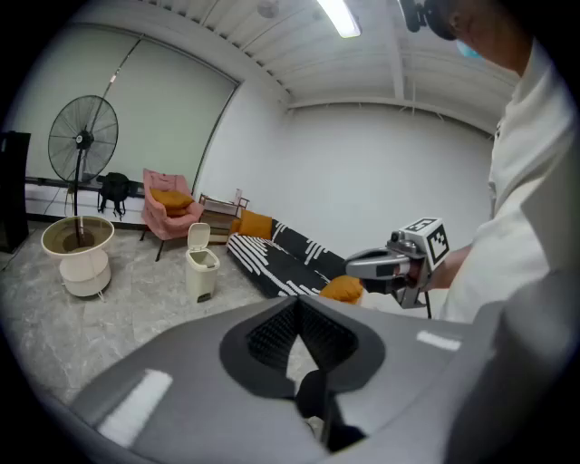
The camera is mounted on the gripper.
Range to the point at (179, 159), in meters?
Close to 1.482 m.
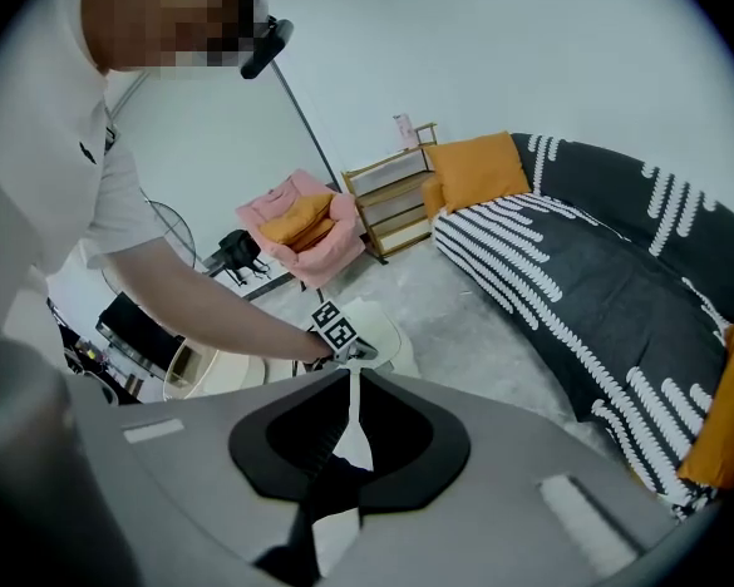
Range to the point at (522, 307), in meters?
Close to 0.557 m.
